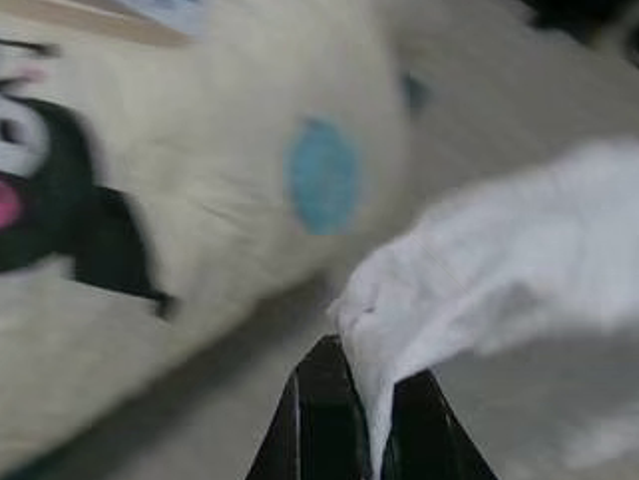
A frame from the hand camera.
### How far into the scene is the white tissue seen at (602, 297), counting from the camera?
a. 10.7 cm
b. 18.9 cm
a. 10.7 cm

### Tell me how far it is between point (152, 447) and the white tissue seen at (602, 297).
a. 165.6 cm
b. 81.6 cm
b. 81.6 cm

### Give the depth of point (213, 180) relative to the camera.
a. 53.9 cm
b. 141.6 cm
c. 229.4 cm
d. 87.4 cm
a. 53.9 cm

### For this image, determine the depth of point (8, 118).
a. 29.3 cm
b. 48.1 cm
c. 17.9 cm
d. 78.9 cm
b. 48.1 cm

### How far does point (152, 447) lie from the point of view of this shot?
a. 157.3 cm
b. 86.2 cm
b. 86.2 cm

### Looking at this photo, what's the depth of point (273, 441)?
a. 2.3 cm
b. 15.4 cm
c. 8.2 cm
d. 4.4 cm
c. 8.2 cm

### Need depth of point (343, 465) from the camera.
a. 7.8 cm
b. 5.2 cm
c. 11.7 cm
d. 3.5 cm
a. 7.8 cm

### please estimate depth for point (108, 355)
a. 74.1 cm
b. 47.7 cm
b. 47.7 cm

